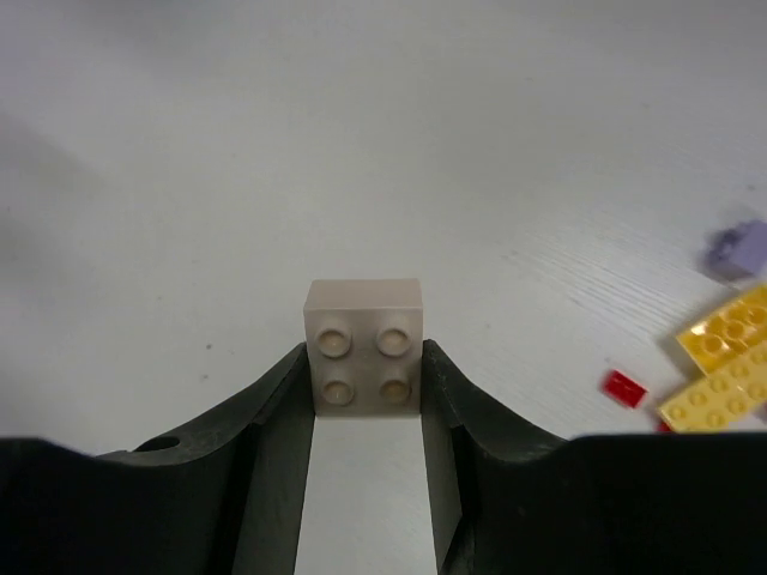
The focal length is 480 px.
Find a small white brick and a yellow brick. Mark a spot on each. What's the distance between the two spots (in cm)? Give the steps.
Small white brick: at (363, 324), depth ≈ 12.4 cm
Yellow brick: at (736, 326), depth ≈ 30.0 cm
Offset across the image ≈ 23.1 cm
Depth offset = 30.0 − 12.4 = 17.6 cm
Total distance = √(offset across the image² + depth offset²) = √(23.1² + 17.6²) = 29.0 cm
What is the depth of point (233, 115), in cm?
43.2
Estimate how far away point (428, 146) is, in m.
0.383
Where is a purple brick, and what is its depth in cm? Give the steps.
Position in the image: (736, 256)
Edge pixels: (737, 228), (737, 277)
Size in pixels = 277 − 228 = 49 px
Actual size ≈ 3.2 cm
Distance = focal length × actual size ÷ size in pixels = 480 × 3.2 ÷ 49 = 31.3 cm
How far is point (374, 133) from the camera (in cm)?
39.6
